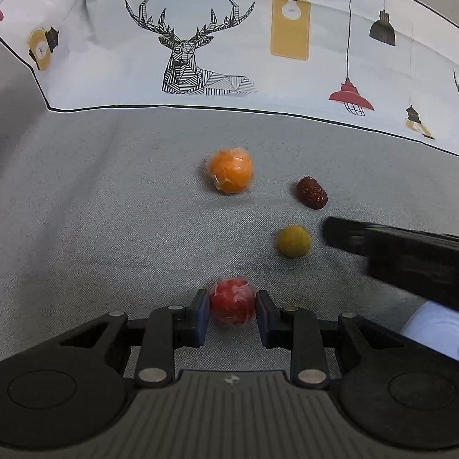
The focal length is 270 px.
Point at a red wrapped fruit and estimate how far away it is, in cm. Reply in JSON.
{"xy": [233, 304], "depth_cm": 14.8}
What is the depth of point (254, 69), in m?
0.344
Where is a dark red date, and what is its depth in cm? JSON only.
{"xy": [311, 193], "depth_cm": 24.3}
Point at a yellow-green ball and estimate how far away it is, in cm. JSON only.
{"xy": [293, 241], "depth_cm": 20.7}
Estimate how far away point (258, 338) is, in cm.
17.7
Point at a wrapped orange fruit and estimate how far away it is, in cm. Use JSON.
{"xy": [230, 170], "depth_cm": 21.8}
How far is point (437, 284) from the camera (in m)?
0.073
